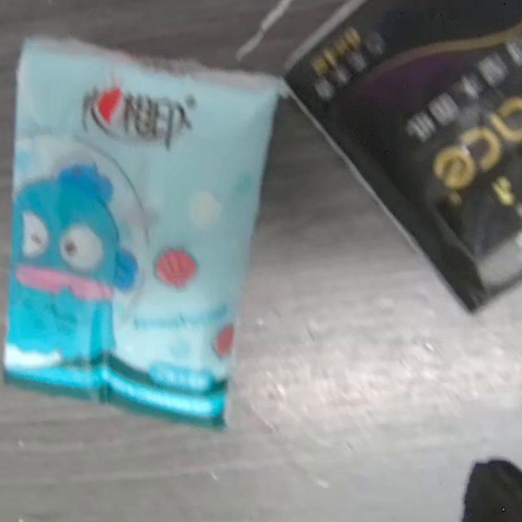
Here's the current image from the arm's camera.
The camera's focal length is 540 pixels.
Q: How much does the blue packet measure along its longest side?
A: 6.9 cm.
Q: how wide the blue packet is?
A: 4.9 cm.
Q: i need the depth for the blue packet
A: 10.4 cm.
